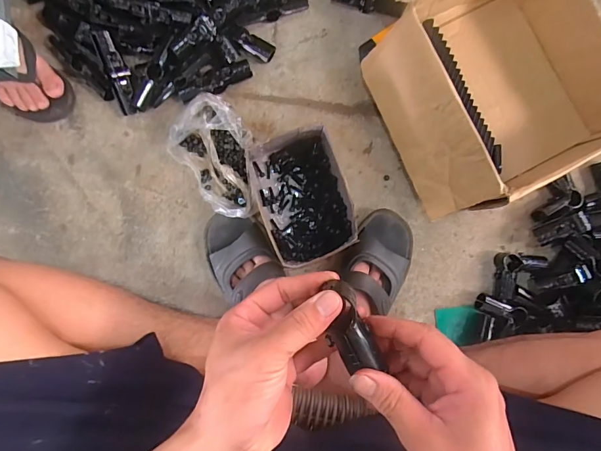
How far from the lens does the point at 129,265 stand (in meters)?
0.656

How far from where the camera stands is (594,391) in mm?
354

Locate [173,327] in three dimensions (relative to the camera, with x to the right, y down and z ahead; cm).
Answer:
(-13.7, 11.0, 41.1)

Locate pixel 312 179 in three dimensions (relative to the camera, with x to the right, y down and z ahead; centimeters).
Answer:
(2.2, -8.0, 65.8)

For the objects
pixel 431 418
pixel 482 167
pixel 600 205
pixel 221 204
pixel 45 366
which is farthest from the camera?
pixel 600 205

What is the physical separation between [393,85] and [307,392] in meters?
0.484

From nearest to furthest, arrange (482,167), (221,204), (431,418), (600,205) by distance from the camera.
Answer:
(431,418) < (482,167) < (221,204) < (600,205)

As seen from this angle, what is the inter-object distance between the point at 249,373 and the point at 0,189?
2.151 ft

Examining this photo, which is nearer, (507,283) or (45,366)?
(45,366)

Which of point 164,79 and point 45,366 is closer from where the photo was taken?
point 45,366

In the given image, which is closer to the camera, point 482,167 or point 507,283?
point 482,167

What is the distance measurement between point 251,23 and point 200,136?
9.11 inches

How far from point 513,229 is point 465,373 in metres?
0.531

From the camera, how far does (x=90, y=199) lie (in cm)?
66.5

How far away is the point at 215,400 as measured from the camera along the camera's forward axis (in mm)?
252

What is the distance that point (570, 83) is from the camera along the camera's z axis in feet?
2.316

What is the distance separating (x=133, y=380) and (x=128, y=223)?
1.240 ft

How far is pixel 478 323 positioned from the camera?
659 mm

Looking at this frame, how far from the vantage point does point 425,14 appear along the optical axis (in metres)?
0.677

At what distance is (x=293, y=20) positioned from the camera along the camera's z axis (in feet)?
2.331

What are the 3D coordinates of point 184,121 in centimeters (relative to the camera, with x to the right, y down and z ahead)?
(-18.6, -16.7, 61.2)

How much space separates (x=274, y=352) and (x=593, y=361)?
1.070 ft

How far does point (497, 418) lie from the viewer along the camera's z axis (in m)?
0.248
